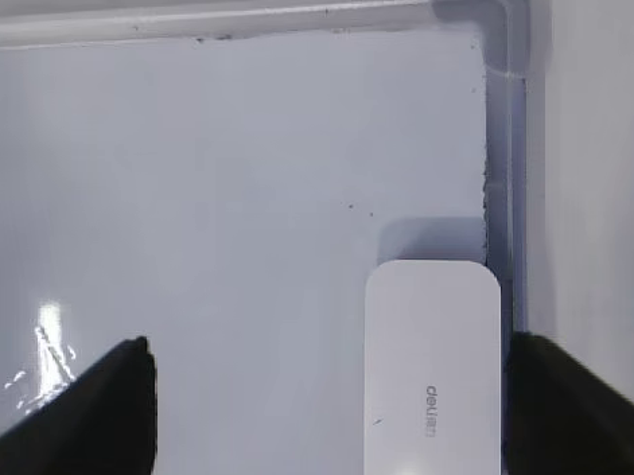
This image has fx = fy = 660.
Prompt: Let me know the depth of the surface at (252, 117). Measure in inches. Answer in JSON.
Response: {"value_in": 13.5}

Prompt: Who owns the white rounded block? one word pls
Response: Unknown

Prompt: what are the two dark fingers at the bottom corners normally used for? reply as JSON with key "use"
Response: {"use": "gripping and holding objects"}

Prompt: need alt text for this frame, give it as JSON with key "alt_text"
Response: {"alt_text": "A white rounded block marked deli lies on a pale glossy surface with a raised edge, with dark gripper fingers at the bottom corners."}

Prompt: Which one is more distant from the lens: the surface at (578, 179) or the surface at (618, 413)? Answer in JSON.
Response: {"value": "surface at (578, 179)"}

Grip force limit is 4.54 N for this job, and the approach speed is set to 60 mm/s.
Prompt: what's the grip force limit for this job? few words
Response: 4.54 N

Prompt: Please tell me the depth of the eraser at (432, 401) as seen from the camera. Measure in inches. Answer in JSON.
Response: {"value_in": 12.0}

